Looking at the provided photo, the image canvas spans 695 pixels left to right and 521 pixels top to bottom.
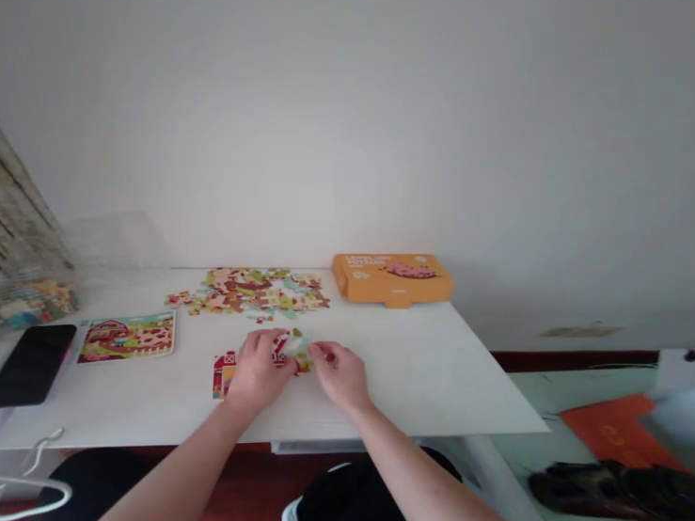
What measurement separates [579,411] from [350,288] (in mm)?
660

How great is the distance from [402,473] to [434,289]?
0.448m

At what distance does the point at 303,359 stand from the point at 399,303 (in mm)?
275

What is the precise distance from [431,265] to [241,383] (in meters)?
0.526

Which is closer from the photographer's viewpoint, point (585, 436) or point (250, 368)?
point (250, 368)

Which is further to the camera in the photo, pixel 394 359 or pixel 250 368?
pixel 394 359

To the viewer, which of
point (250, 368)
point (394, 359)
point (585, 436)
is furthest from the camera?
point (585, 436)

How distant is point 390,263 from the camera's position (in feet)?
2.323

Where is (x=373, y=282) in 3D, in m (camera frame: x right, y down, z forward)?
(0.050, 0.062, 0.646)

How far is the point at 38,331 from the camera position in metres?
0.358

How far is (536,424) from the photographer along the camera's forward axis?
495mm

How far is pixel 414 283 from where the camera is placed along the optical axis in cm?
68.0

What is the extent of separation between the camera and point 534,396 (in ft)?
2.830

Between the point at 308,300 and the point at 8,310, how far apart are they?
0.566 meters

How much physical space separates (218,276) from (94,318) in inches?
10.75

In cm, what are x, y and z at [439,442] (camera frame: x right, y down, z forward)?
(22.8, 61.6, 78.3)

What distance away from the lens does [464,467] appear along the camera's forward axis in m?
0.717

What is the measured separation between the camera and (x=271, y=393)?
0.357 metres

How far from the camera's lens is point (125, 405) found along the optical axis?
33.6 cm

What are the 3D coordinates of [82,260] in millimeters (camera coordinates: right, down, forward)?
(-520, -5, 470)

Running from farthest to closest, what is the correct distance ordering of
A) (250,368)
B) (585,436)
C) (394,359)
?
1. (585,436)
2. (394,359)
3. (250,368)

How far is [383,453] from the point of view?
13.55 inches
